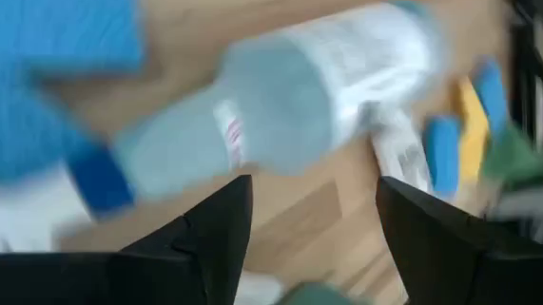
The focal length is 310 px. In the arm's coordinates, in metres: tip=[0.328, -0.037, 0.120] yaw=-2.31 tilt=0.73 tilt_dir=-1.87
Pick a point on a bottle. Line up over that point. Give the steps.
Bottle: pixel (299, 96)
Going straight down, the gripper lands at: (186, 155)
Gap right in the image ≈ 0.030 m
Gap up in the image ≈ 0.037 m
Image right, in the arm's axes = (cos(yaw), sin(yaw)) = (cos(-2.31), sin(-2.31)) = (-0.674, -0.739)
Image up, in the arm's axes = (-sin(yaw), cos(yaw)) = (0.739, -0.674)
Move = gap right × image right + gap up × image up = 0.030 × (-0.674, -0.739) + 0.037 × (0.739, -0.674) = (0.007, -0.047) m
Target = tip + move = (0.328, -0.037) + (0.007, -0.047) = (0.335, -0.084) m
Length of the move = √(0.007² + (-0.047)²) = 0.048 m
Lined up before moving (within 0.02 m)? 0.048 ≥ 0.02, so no
